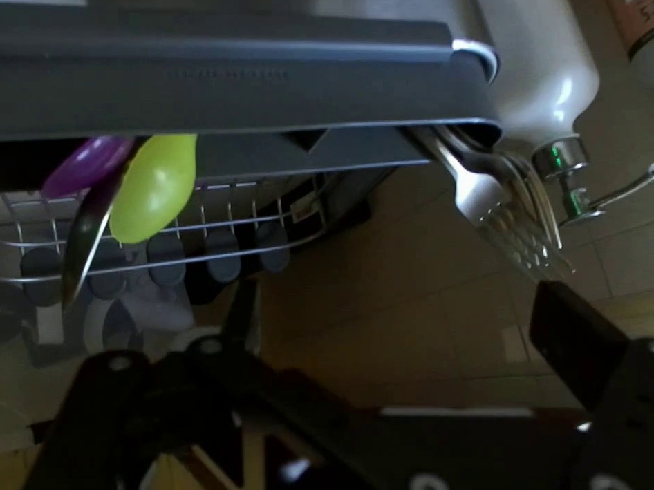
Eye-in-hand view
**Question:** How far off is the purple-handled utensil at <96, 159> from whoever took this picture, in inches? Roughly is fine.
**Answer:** 7 in

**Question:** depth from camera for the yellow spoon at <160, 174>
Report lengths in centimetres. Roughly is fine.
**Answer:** 21 cm

